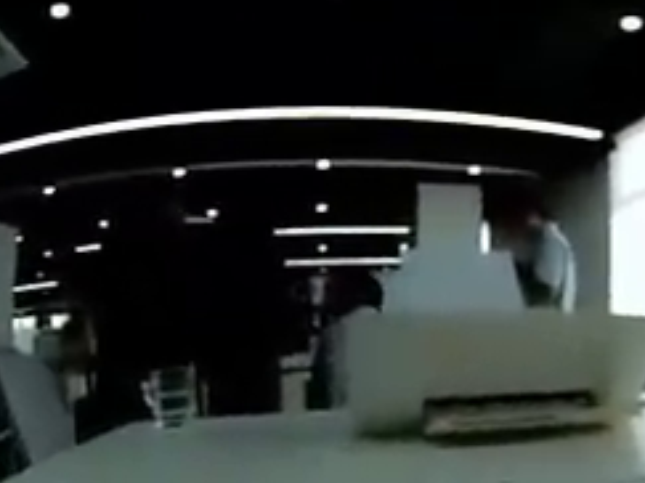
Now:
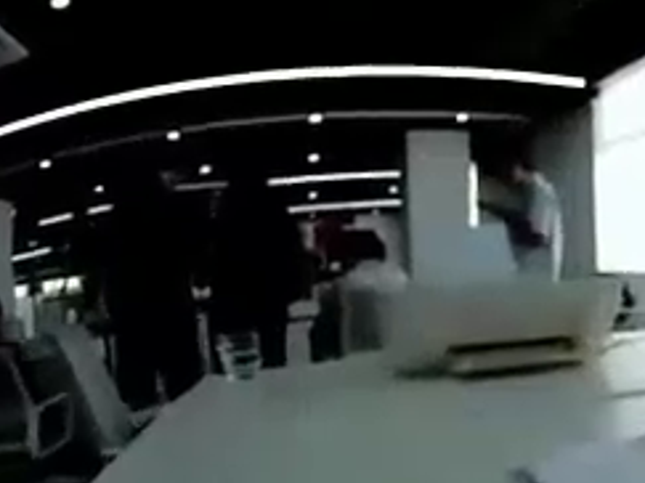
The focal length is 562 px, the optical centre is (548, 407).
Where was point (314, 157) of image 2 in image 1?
[322, 207]
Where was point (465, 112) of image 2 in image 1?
[477, 165]
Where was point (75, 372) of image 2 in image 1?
[12, 403]
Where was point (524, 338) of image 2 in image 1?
[530, 391]
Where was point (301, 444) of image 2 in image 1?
out of view
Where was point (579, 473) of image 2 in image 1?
out of view
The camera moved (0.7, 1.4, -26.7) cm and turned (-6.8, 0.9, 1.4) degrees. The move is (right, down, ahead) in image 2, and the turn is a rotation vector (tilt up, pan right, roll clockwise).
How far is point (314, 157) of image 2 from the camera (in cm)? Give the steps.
Same point in image 1: (322, 207)
Lens distortion: too large to triangulate
Estimated depth ~ 555.0 cm
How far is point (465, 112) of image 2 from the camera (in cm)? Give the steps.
Same point in image 1: (477, 165)
Lens distortion: too large to triangulate
Estimated depth ~ 505.9 cm
